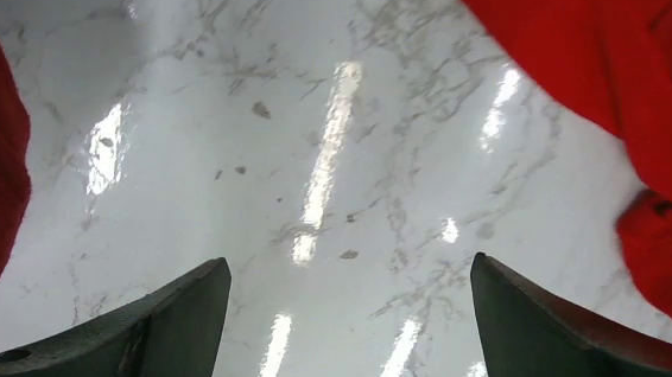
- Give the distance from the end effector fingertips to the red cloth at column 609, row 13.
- 22.1 cm
